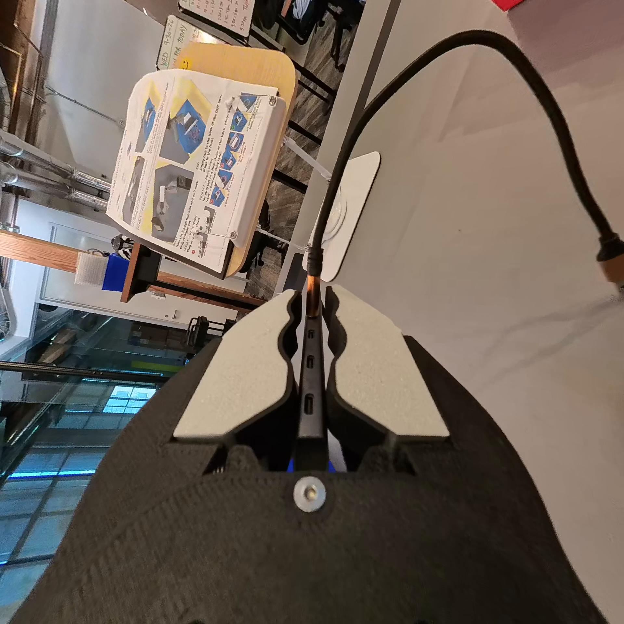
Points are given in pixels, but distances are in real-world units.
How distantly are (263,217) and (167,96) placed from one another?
1483mm

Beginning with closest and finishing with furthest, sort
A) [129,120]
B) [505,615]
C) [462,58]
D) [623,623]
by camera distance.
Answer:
[505,615]
[623,623]
[462,58]
[129,120]

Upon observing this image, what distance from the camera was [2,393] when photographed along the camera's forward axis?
3.066 meters

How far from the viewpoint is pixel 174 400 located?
71mm

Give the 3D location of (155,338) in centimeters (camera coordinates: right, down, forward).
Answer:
(-264.7, 44.9, 443.7)

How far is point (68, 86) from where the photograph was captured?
327.9cm

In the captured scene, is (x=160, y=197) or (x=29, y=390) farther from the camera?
(x=29, y=390)

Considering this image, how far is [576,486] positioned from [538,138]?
25.6 cm

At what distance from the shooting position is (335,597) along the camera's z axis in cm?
3.8

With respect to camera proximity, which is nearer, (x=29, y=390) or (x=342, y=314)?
(x=342, y=314)

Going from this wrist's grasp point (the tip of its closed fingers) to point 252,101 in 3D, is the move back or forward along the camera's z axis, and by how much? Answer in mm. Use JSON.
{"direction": "forward", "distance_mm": 245}

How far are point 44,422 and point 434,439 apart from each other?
7371 millimetres

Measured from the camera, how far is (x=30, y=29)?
289.2 cm

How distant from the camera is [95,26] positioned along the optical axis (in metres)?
3.229

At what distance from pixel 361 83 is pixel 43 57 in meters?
4.720

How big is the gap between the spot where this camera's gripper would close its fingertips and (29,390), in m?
4.945

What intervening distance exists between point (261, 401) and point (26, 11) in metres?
4.748

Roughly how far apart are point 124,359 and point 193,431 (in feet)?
18.278

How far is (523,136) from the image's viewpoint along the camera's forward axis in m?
0.228

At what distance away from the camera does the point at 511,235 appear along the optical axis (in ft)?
0.716

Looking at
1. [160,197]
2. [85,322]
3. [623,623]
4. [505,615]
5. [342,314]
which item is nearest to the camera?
[505,615]

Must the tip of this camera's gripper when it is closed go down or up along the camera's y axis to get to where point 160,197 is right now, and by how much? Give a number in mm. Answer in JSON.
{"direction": "up", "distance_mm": 188}

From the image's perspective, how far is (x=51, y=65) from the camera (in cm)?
318.0

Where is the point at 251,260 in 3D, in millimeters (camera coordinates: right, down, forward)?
(-462, -395, 2006)

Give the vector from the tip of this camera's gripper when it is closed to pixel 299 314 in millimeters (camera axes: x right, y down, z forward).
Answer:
(-6, 12, -20)

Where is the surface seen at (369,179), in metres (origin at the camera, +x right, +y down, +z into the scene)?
(0.092, -0.214, 0.424)
